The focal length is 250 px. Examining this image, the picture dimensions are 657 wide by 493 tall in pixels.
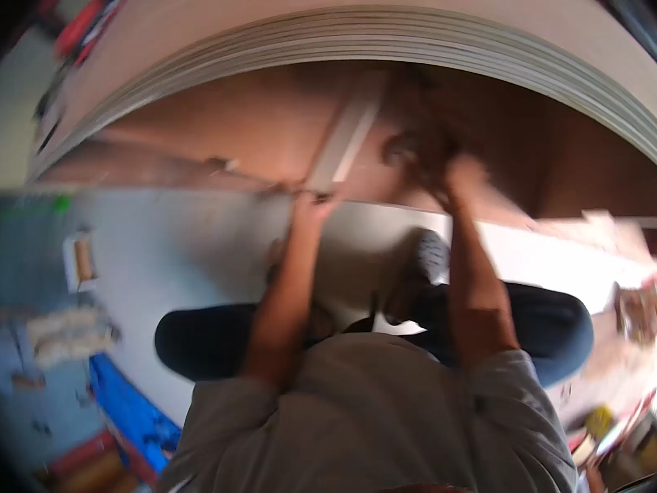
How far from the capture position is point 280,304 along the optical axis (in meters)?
0.398

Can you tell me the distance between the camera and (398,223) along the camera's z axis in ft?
2.202

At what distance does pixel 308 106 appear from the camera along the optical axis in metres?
0.554

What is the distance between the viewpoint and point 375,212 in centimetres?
70.0

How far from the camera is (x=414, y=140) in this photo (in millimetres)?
548

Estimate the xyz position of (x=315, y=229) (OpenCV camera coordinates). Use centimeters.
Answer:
(-2.4, -3.3, 48.8)

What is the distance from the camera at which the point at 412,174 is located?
22.16 inches

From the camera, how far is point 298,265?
446mm

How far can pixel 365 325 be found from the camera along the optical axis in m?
0.460

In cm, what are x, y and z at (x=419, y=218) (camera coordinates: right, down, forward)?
(24.8, -7.8, 65.7)

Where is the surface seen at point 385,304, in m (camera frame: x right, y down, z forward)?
(0.153, 0.155, 0.654)

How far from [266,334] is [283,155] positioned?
0.422 metres

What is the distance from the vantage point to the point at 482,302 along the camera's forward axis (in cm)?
28.9
